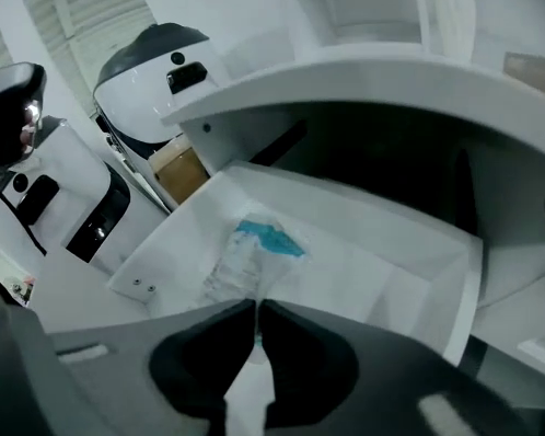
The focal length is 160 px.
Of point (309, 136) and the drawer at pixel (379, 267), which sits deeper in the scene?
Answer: Farther: point (309, 136)
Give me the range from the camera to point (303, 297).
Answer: It's about 20.5 centimeters away.
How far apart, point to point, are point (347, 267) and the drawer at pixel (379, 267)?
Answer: Roughly 4.3 centimeters in a straight line.
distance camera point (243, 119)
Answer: 29.2 centimeters.
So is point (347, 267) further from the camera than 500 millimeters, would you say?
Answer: No
